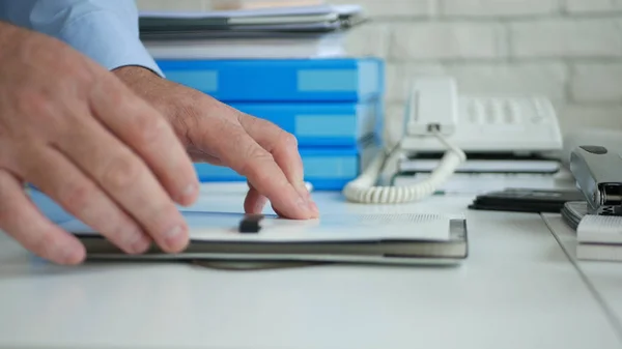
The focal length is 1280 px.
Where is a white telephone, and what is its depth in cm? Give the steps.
Position in the image: (457, 135)
Opposite edges: (343, 188), (550, 104)
Span in pixels = √((550 - 343)² + (188 - 104)²) = 223 px
Real span ≈ 21.2 cm
Distance = focal length × real span / span in pixels = 1280 × 21.2 / 223 = 121.7 cm
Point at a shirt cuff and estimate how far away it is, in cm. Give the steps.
Position in the image: (107, 41)
Opposite edges: (65, 24), (163, 74)
Span in pixels = √((163 - 65)² + (74 - 24)²) = 110 px
Real span ≈ 9.2 cm
Distance = focal length × real span / span in pixels = 1280 × 9.2 / 110 = 107.1 cm
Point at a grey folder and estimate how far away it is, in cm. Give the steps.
Position in the image: (301, 250)
Opposite edges: (64, 228), (465, 246)
Span in pixels = √((465 - 64)² + (246 - 228)²) = 401 px
Real span ≈ 25.8 cm
Distance = focal length × real span / span in pixels = 1280 × 25.8 / 401 = 82.4 cm
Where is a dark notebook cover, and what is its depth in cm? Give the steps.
Position in the image: (526, 200)
Opposite edges: (469, 206), (583, 198)
Span in pixels = √((583 - 469)² + (206 - 198)²) = 114 px
Real span ≈ 9.4 cm
Distance = focal length × real span / span in pixels = 1280 × 9.4 / 114 = 105.5 cm
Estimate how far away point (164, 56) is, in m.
1.231
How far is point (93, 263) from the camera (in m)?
0.836
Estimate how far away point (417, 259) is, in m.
0.815
